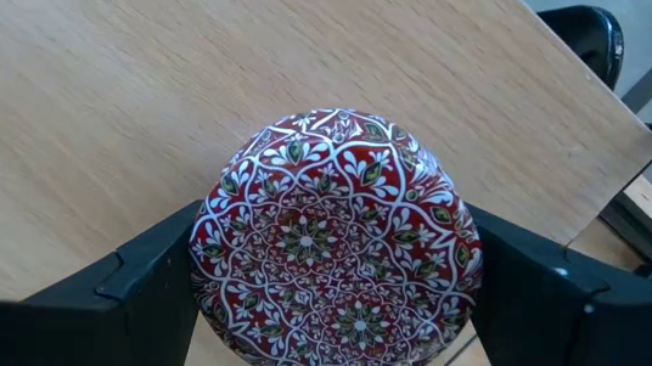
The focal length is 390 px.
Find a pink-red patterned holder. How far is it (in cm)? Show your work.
Position in the image: (335, 237)
Endpoints: (190, 237), (479, 237)
Size in pixels = 479 − 190 = 289 px
Physical size ≈ 5.8 cm
Distance from the camera = focal length × physical size ÷ size in pixels = 390 × 5.8 ÷ 289 = 7.8 cm
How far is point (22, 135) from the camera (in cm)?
9.7
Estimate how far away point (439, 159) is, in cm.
10.4
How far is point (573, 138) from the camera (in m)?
0.108
